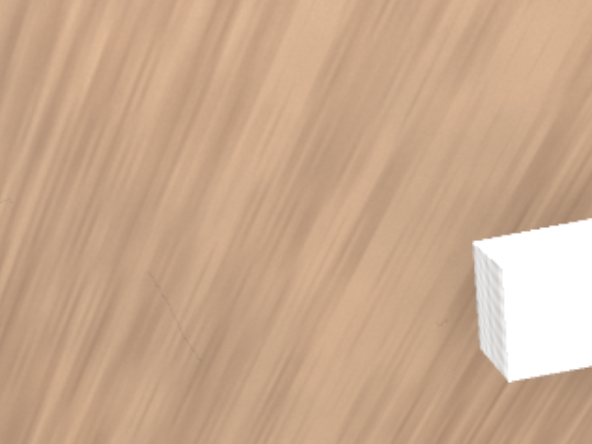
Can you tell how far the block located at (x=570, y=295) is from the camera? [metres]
0.248 m.
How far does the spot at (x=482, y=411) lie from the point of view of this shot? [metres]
Roughly 0.284 m.
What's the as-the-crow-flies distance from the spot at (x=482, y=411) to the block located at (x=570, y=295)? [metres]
roughly 0.057 m
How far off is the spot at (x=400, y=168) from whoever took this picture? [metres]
The spot at (x=400, y=168) sits about 0.249 m away.
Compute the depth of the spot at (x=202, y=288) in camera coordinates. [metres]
About 0.250 m.
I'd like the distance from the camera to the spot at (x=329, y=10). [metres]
Around 0.230 m.
